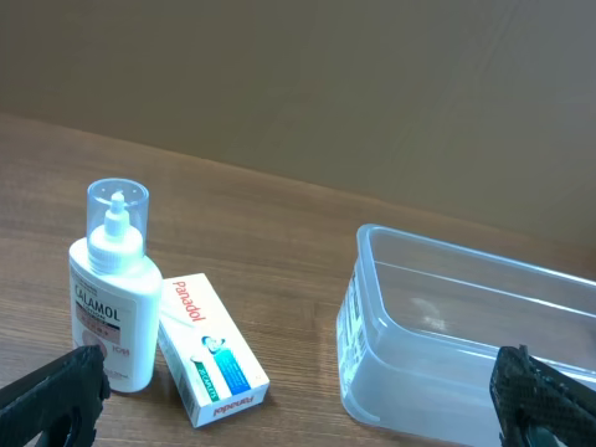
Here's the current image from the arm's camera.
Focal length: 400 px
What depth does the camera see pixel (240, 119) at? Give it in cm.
approximately 58.0 centimeters

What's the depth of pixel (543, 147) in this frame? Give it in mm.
approximately 607 millimeters

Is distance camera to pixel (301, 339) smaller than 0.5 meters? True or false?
true

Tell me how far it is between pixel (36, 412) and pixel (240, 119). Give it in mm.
approximately 541 millimeters

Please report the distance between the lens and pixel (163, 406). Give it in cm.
approximately 26.2 centimeters

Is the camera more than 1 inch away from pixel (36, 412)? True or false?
true

